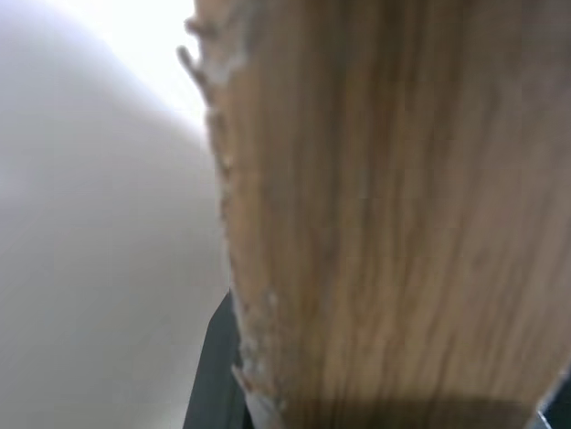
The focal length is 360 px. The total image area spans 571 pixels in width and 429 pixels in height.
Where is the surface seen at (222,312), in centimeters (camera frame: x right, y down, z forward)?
(-1.2, 1.9, 7.1)

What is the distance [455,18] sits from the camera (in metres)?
0.038

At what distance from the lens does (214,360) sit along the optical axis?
6.3 centimetres

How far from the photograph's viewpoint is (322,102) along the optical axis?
0.042 metres

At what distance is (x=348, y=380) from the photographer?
54 millimetres

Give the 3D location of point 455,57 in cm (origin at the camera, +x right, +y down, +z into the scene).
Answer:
(1.9, -1.7, 3.9)

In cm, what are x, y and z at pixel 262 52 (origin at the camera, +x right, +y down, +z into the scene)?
(-0.3, -1.8, 4.0)

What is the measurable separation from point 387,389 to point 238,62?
51mm

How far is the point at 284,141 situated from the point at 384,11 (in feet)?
0.057

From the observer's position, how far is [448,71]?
4.0 centimetres

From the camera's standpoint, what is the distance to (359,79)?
4.1 centimetres

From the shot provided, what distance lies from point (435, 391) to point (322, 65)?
0.164 ft

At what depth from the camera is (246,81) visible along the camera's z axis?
0.135 feet

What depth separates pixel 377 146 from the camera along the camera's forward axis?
0.141 ft

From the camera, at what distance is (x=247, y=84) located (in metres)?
0.041

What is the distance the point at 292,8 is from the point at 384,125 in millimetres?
16
